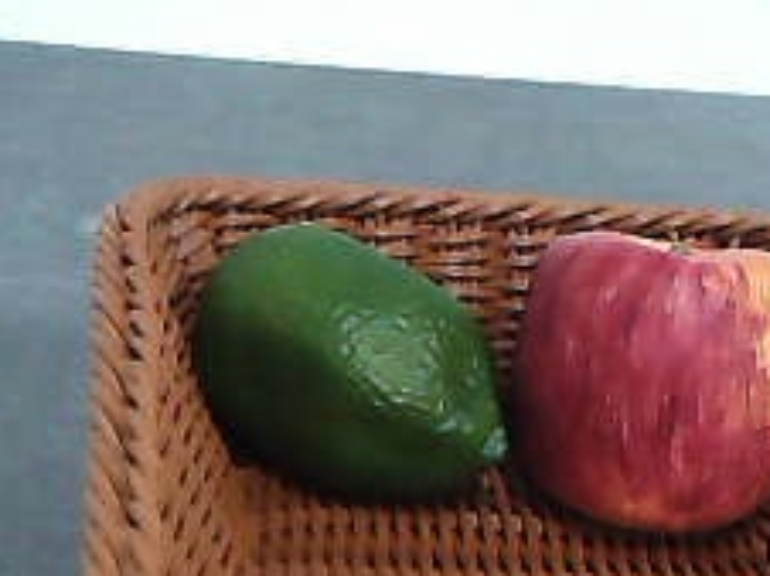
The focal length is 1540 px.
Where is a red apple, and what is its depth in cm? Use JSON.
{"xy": [666, 356], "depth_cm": 34.0}
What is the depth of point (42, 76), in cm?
65.9
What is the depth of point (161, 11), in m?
0.692
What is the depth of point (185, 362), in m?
0.366
